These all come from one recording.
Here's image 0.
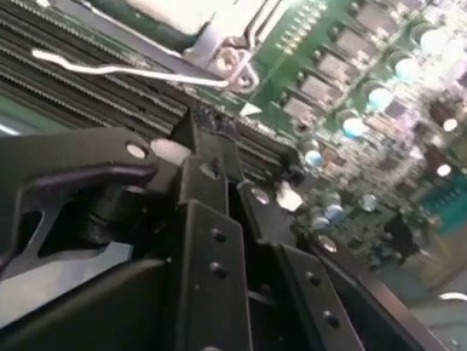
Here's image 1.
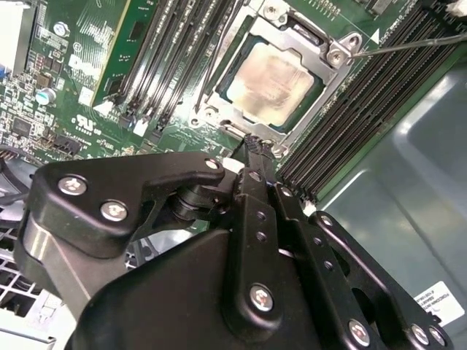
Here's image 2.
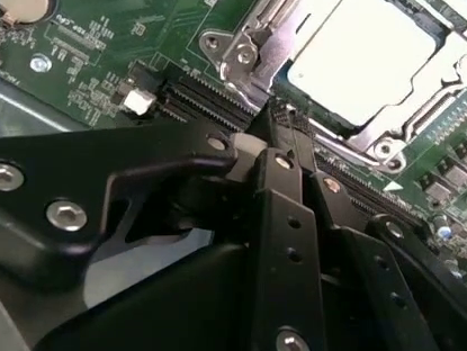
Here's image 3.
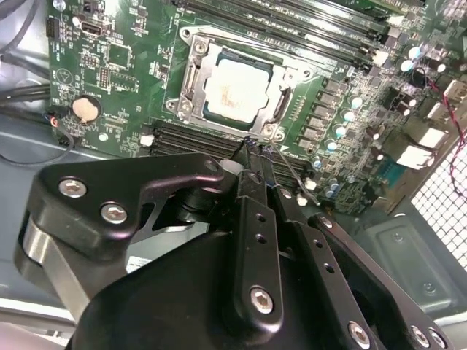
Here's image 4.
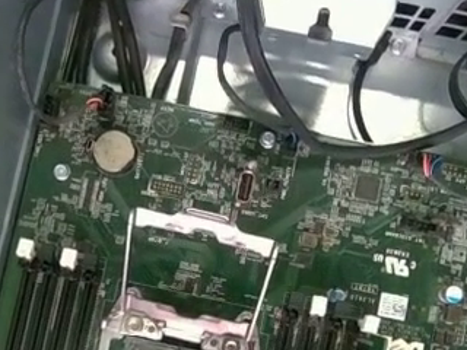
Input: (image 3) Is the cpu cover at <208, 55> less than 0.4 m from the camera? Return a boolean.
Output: true
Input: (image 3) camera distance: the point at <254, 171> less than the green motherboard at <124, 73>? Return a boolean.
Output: true
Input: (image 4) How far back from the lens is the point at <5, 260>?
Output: 0.270 m
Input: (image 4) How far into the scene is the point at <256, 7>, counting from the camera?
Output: 0.220 m
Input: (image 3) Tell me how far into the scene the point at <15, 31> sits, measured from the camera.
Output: 0.219 m
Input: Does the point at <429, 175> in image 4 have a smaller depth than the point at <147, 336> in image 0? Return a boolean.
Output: false
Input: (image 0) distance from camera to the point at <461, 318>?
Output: 0.195 m
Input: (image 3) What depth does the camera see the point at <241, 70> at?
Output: 0.211 m
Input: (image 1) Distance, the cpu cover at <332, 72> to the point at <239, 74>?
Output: 0.056 m
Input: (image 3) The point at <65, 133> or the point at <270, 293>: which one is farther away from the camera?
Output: the point at <65, 133>
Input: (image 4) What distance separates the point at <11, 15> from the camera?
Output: 0.239 m
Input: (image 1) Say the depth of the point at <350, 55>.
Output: 0.169 m
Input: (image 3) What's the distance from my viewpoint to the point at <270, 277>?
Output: 0.069 m
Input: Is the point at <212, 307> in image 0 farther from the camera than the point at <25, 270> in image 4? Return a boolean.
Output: false
